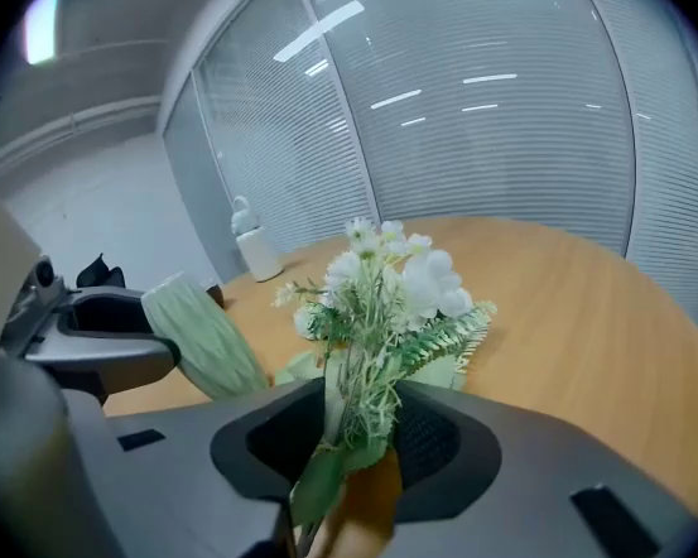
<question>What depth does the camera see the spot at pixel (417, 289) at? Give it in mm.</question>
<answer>126 mm</answer>
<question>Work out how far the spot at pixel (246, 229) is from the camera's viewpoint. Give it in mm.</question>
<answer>431 mm</answer>
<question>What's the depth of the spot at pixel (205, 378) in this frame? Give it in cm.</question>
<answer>10.8 cm</answer>
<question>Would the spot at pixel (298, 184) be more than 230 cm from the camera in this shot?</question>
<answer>No</answer>
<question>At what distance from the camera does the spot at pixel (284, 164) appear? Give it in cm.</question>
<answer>91.4 cm</answer>
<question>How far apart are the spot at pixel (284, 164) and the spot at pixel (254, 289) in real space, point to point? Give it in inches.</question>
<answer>31.4 in</answer>
